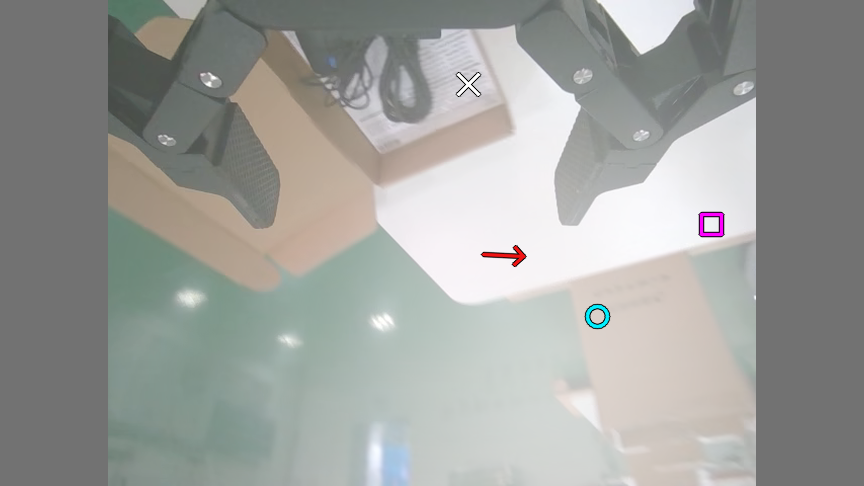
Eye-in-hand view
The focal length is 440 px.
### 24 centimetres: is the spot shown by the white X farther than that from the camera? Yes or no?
yes

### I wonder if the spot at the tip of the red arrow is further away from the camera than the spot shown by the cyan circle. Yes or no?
no

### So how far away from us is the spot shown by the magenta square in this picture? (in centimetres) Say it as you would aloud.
seventy centimetres

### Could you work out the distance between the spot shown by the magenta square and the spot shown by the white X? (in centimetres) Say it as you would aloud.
fifty centimetres

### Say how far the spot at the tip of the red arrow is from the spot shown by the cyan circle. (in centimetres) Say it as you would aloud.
one hundred one centimetres

